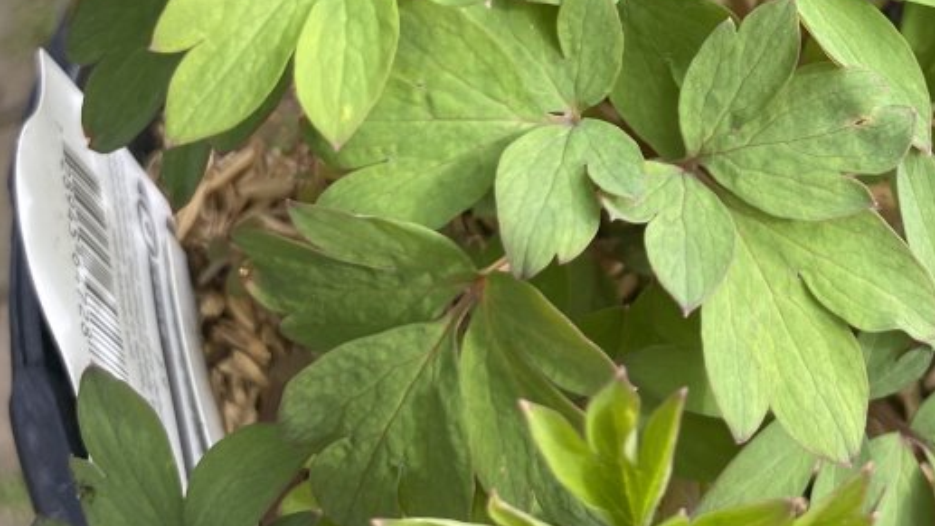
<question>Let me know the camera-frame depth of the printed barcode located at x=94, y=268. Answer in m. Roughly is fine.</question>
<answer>0.38</answer>
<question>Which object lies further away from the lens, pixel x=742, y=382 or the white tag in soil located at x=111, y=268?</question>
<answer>white tag in soil located at x=111, y=268</answer>
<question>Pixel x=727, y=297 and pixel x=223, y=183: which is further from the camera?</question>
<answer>pixel x=223, y=183</answer>
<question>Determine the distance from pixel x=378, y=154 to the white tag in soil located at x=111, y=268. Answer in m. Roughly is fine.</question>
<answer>0.08</answer>
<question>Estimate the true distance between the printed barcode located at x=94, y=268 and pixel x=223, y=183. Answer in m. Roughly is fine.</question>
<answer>0.08</answer>
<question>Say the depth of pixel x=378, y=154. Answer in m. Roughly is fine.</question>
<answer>0.34</answer>
